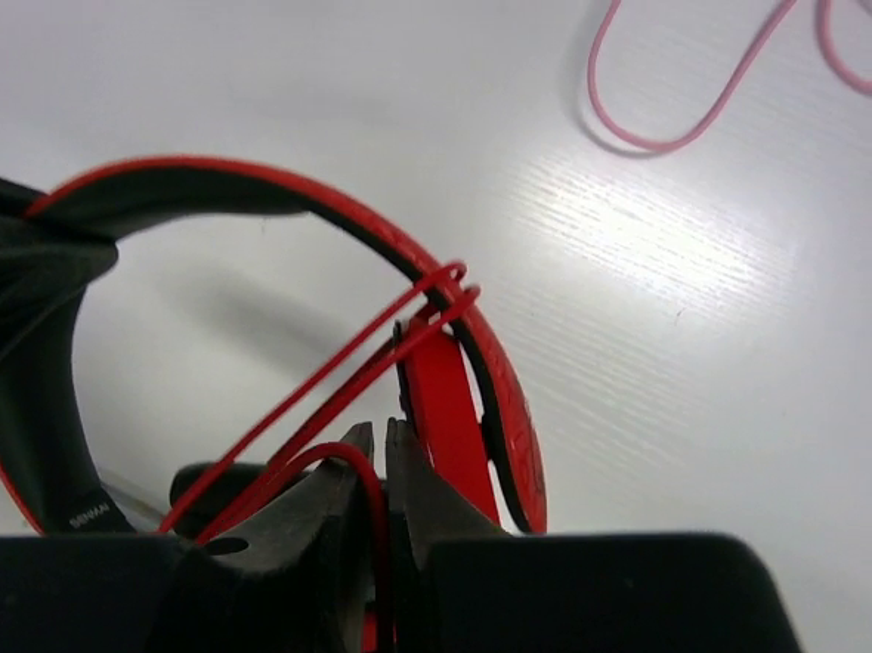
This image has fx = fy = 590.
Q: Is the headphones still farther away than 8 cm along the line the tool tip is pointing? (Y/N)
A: N
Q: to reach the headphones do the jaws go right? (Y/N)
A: N
